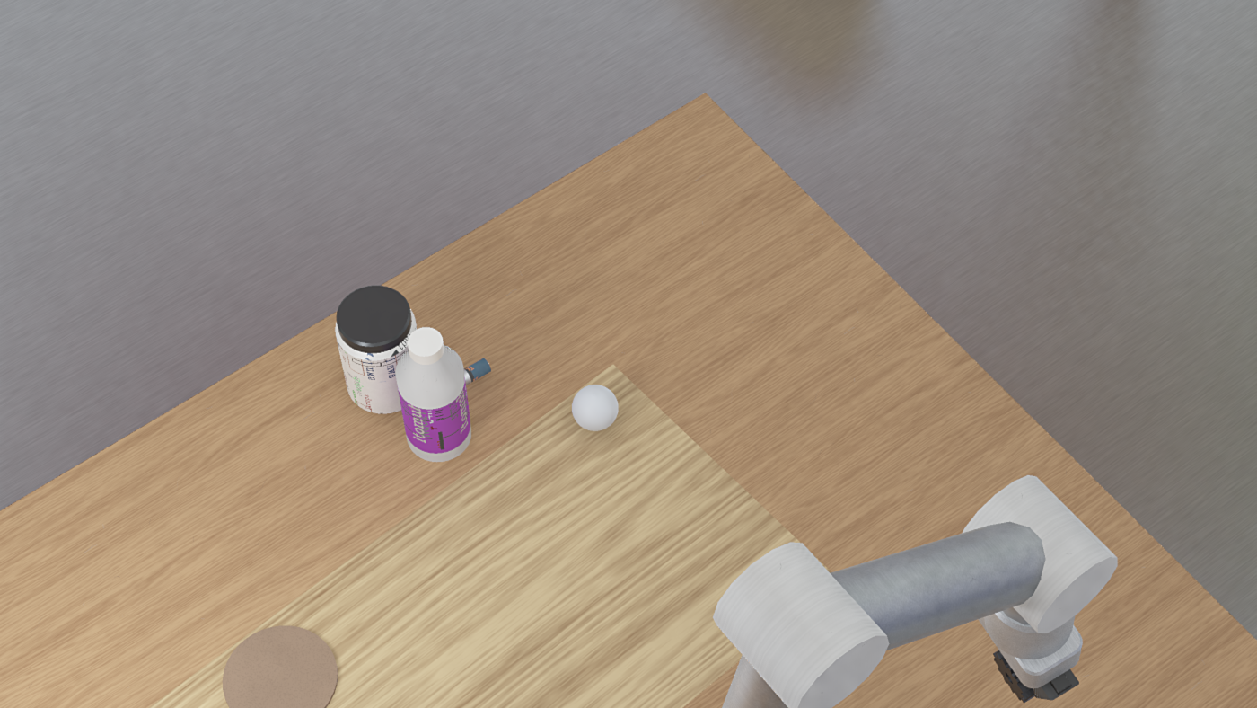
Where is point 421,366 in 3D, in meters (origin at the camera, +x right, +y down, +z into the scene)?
(-0.177, 0.010, 1.891)

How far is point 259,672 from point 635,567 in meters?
0.34

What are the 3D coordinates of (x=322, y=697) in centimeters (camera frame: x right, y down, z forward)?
(-25.8, 29.0, 186.2)

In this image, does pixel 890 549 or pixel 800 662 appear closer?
pixel 800 662

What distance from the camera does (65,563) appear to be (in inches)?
76.35

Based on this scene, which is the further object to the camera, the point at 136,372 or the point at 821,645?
the point at 136,372

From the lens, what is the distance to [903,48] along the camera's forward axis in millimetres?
3351

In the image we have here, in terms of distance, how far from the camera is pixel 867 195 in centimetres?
319.7

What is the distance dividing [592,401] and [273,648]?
0.35 metres

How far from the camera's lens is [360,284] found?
3.12 m

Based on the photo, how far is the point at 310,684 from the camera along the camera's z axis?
6.133 feet

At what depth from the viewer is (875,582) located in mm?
1338

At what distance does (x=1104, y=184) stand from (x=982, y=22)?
348mm

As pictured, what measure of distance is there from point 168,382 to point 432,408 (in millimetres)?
1203

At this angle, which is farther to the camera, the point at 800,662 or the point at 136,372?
the point at 136,372

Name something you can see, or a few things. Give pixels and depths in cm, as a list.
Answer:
- jar [373,345]: 192.8 cm
- bottle [433,397]: 190.5 cm

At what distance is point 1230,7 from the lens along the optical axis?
339.1 cm

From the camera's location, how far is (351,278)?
10.242 ft
